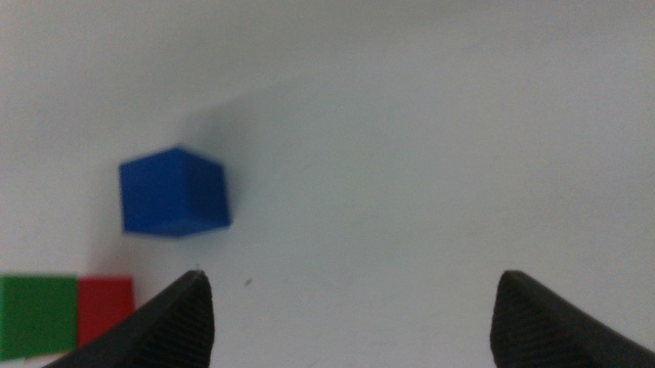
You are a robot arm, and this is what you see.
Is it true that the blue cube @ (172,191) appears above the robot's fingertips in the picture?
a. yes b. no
a
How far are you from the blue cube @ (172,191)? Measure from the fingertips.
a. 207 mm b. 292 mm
a
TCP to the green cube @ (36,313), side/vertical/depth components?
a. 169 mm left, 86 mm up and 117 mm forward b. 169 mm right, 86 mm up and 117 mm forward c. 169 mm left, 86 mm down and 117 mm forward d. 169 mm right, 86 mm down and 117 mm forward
c
